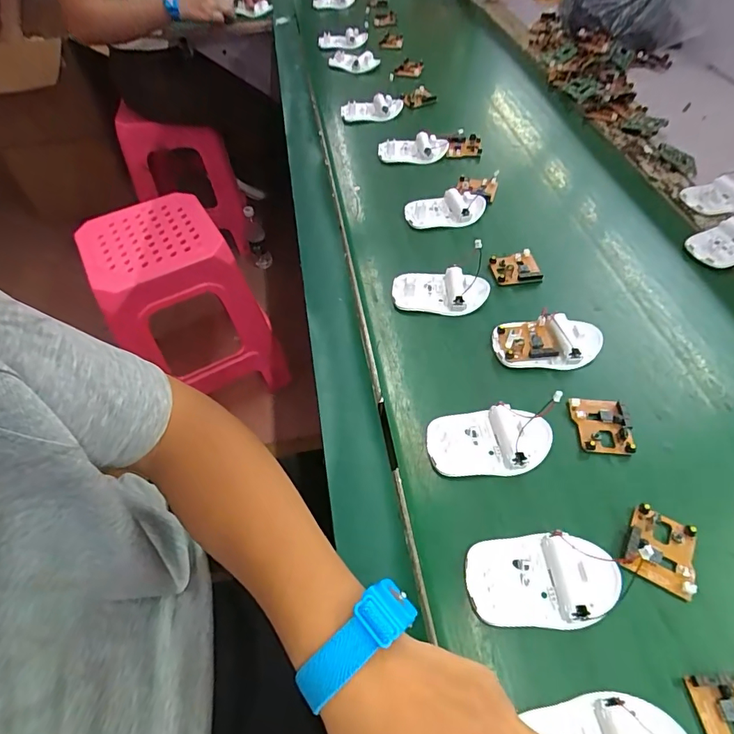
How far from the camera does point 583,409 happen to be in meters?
0.392

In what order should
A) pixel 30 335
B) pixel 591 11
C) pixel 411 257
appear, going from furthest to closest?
pixel 591 11
pixel 411 257
pixel 30 335

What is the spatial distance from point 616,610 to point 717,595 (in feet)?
0.227

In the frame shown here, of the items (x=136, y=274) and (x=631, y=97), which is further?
(x=136, y=274)

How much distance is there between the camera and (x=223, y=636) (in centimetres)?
40.1

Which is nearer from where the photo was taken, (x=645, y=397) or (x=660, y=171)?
(x=645, y=397)

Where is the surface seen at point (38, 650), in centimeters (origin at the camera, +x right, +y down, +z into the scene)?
(-23.2, 20.0, 32.4)

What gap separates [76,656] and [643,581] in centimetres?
42.2

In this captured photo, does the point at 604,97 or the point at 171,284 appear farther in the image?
the point at 171,284

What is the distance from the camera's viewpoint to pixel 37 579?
0.311m

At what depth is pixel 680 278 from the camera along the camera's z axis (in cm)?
49.9

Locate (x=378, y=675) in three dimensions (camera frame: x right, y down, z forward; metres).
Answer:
(0.006, 0.148, 0.221)

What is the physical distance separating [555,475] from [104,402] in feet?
1.071

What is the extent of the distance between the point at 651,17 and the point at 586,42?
0.558ft

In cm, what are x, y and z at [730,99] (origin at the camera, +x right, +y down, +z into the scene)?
(57.9, -42.6, 73.1)

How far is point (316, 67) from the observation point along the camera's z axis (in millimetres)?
922

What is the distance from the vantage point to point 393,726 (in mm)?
207

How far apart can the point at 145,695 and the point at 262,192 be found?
143.8 centimetres

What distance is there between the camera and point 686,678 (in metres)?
0.278

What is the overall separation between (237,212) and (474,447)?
1.485m

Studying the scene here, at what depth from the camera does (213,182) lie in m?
1.574

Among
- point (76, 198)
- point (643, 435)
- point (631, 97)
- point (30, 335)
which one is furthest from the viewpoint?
point (76, 198)

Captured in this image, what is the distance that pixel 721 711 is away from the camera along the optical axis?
0.264 meters
